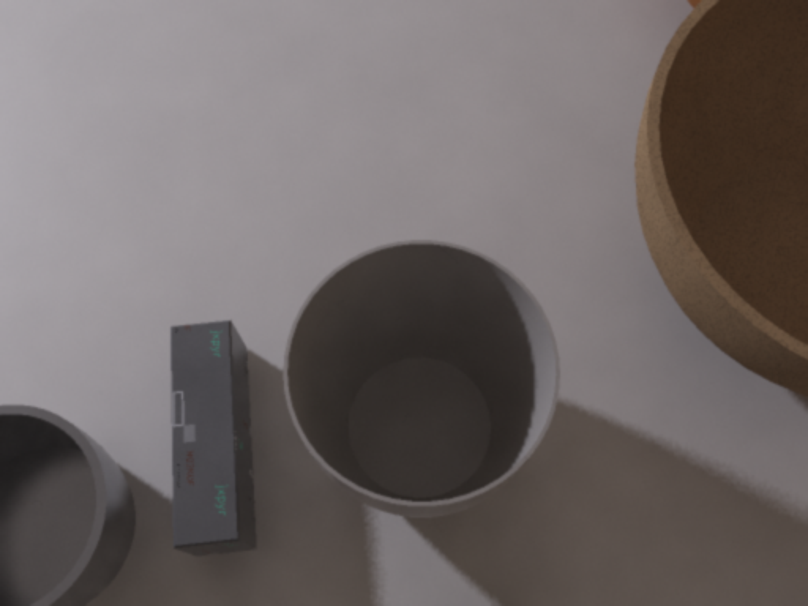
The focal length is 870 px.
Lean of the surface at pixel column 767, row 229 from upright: 90°
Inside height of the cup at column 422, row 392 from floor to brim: 9 centimetres
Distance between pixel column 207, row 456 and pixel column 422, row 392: 10 centimetres
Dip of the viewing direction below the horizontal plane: 69°
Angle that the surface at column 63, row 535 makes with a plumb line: 90°
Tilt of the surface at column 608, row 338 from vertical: 90°
